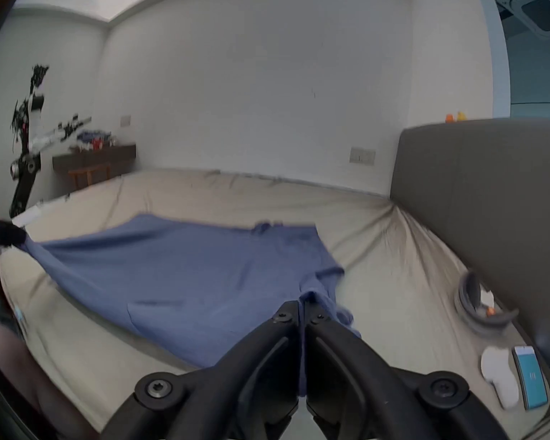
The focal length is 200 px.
**Question:** Camera-to-point [174, 189] range, in meters?
**Answer:** 1.015 m

**Question:** I want the one farther from the camera, point [148, 72] or point [241, 216].
**Answer:** point [148, 72]

**Question:** Depth estimate for point [403, 156], please. (in meters)
**Answer:** 1.064 m

**Question:** Check whether point [356, 251] lies at a greater depth than point [356, 165]. Return a boolean.
**Answer:** false

